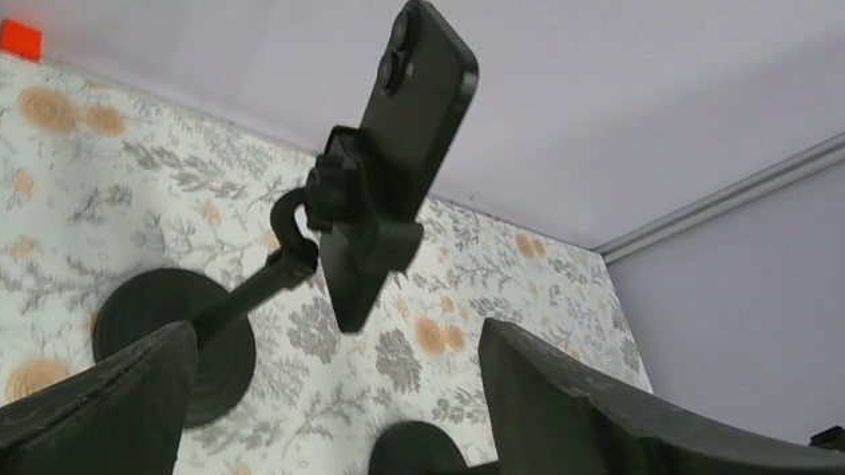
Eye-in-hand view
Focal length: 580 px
Query: Along the gripper's pointing axis, does a displacement of 9 cm bring the fingertips beyond the plane level with the black phone stand at column 165, row 296?
Result: No.
Query: If a person carried the black phone stand at column 165, row 296 to the dark phone at column 424, row 88, would they be moving it farther from the camera or closer to the camera?
Result: closer
Query: Which horizontal direction in the frame leads the black phone stand at column 165, row 296 to the dark phone at column 424, row 88?
Result: right
